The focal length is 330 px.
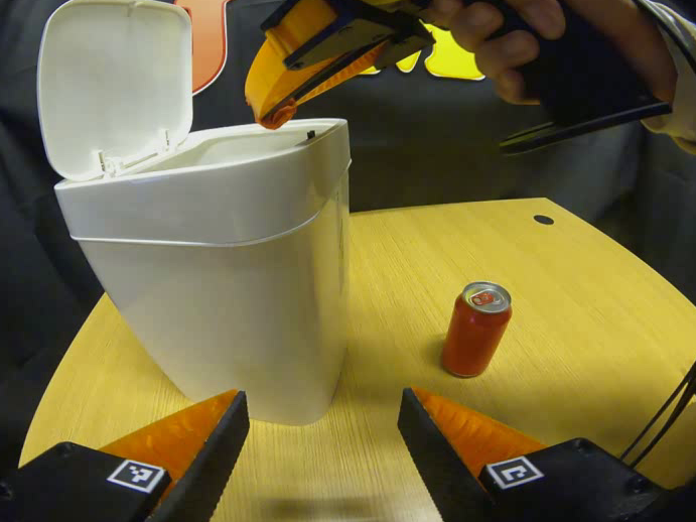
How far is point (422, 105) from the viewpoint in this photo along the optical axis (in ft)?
1.763

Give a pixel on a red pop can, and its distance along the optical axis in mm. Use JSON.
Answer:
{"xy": [477, 330], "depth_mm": 288}

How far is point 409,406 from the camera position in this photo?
0.424ft

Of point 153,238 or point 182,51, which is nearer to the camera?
point 153,238

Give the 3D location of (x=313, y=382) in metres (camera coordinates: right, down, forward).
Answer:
(-0.027, 0.114, 0.247)

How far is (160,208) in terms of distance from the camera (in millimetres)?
143

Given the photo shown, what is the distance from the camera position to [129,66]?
181 millimetres

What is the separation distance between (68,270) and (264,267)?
690 millimetres

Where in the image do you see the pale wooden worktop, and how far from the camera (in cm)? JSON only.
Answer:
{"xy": [592, 339], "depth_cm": 36.8}

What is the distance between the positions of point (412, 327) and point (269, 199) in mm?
324

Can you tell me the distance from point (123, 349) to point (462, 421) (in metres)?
0.454

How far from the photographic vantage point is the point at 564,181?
676mm

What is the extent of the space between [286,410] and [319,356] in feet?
0.292

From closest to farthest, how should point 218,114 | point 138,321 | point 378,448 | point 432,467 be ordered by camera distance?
point 432,467, point 138,321, point 378,448, point 218,114

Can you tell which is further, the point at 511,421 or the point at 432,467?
the point at 511,421

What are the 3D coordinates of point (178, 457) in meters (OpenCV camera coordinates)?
(-0.055, 0.073, 0.077)

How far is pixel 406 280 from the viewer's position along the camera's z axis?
501mm

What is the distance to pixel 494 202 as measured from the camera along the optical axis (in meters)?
0.745

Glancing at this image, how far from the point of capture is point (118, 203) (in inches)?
5.72
